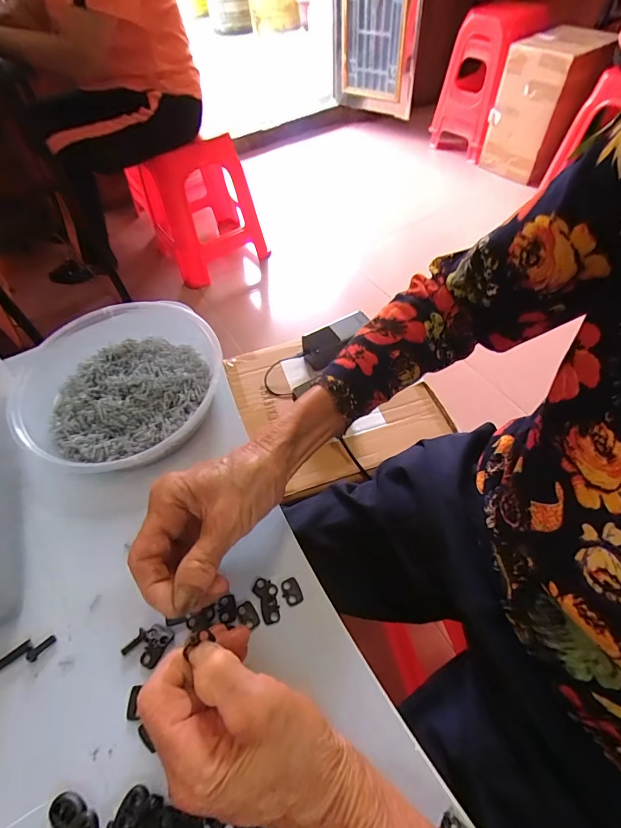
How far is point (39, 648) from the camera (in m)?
0.272
